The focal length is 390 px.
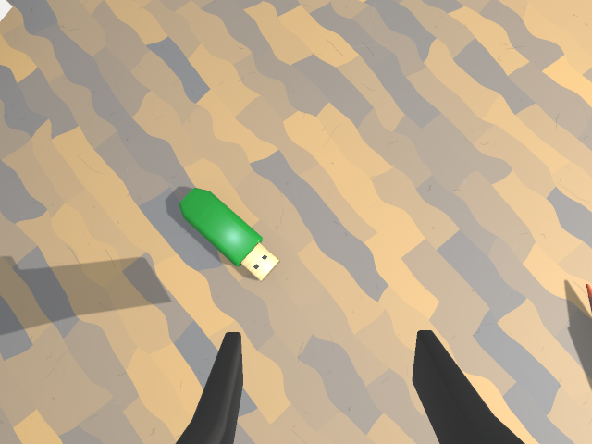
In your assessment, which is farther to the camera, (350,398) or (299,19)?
(299,19)

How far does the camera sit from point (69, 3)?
0.201 m

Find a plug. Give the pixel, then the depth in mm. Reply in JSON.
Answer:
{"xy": [228, 232], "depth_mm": 166}

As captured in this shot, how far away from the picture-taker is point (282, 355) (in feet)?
0.531

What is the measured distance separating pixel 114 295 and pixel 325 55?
0.148 m

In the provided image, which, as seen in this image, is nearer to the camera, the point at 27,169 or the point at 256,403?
the point at 256,403

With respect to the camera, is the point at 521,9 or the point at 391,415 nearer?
the point at 391,415

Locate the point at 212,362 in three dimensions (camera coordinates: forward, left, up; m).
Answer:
(0.162, 0.035, -0.059)

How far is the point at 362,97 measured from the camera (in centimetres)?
18.4

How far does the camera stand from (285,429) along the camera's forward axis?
156mm

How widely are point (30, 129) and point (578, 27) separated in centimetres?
26.9

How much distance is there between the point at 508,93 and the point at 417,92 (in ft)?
0.137

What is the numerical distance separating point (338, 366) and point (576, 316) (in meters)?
0.101

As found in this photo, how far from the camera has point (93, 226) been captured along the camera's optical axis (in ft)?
0.578

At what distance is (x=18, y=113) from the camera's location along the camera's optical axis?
0.621 ft

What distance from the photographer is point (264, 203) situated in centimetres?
17.5

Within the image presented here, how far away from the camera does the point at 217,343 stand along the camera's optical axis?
0.164 meters

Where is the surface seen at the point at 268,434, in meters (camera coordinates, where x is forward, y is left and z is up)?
(0.156, 0.011, -0.085)
